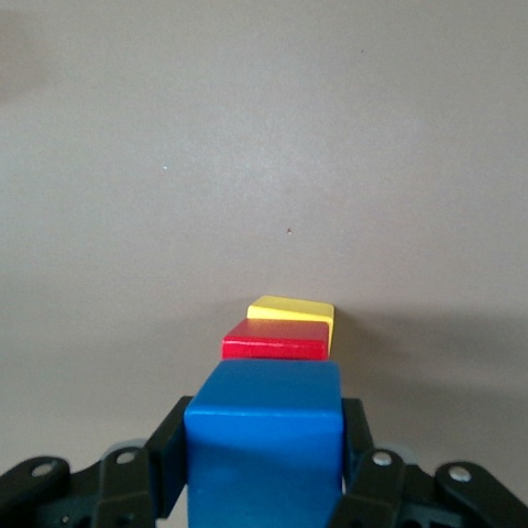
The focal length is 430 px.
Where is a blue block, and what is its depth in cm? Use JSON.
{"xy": [264, 439], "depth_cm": 13.1}
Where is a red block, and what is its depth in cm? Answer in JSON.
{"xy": [275, 341], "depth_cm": 19.5}
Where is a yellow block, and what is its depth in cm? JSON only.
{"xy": [292, 308], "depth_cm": 26.0}
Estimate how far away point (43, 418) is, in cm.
31.4
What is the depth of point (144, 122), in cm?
29.2
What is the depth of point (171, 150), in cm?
29.1
